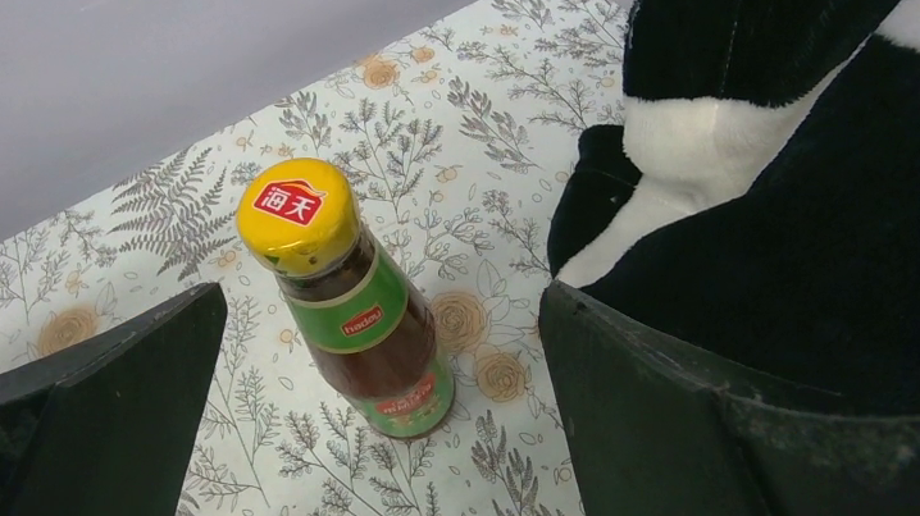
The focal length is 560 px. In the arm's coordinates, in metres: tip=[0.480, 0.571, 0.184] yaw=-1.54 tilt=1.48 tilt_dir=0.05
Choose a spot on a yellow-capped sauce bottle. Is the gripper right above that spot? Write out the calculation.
Yellow-capped sauce bottle: pixel (359, 309)
Where the gripper would land: (449, 444)
Offset right in the image ≈ -0.012 m
Offset up in the image ≈ 0.008 m
Image right, in the arm's axes = (cos(yaw), sin(yaw)) = (cos(-1.54), sin(-1.54)) = (0.031, -1.000)
Image up, in the arm's axes = (-sin(yaw), cos(yaw)) = (1.000, 0.031)
Move = offset right · image right + offset up · image up = -0.012 · (0.031, -1.000) + 0.008 · (1.000, 0.031) = (0.008, 0.012) m
New position = tip + move = (0.480, 0.571) + (0.008, 0.012) = (0.488, 0.583) m
Length of the move = √(0.008² + 0.012²) = 0.014 m
Lined up (within 0.02 m)? 0.014 < 0.02, so yes
